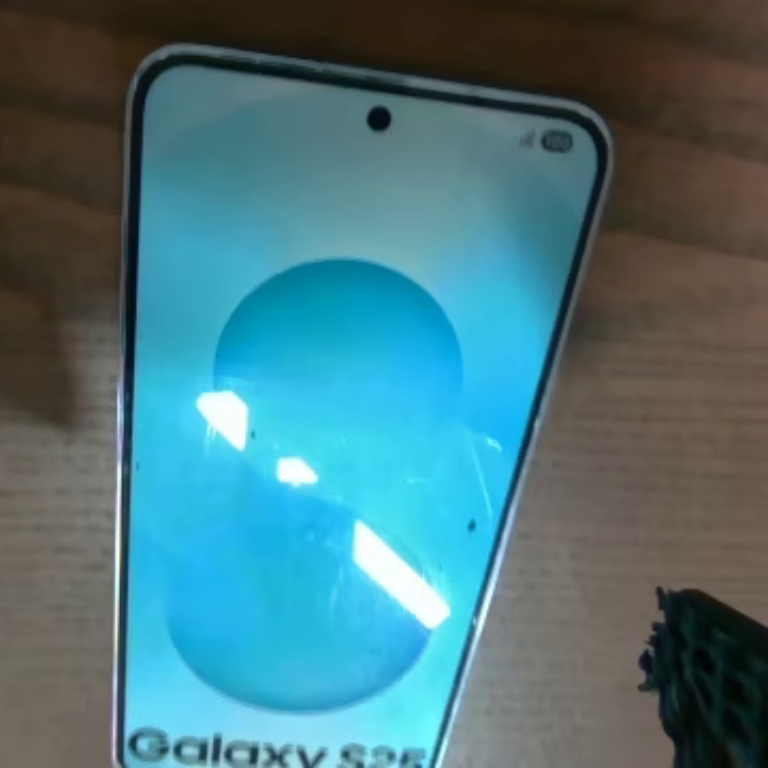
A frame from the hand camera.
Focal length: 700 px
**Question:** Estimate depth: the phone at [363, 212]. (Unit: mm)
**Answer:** It's 103 mm away.

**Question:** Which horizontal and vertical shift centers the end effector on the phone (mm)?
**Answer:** The offset is 7 mm to the right and 50 mm up.

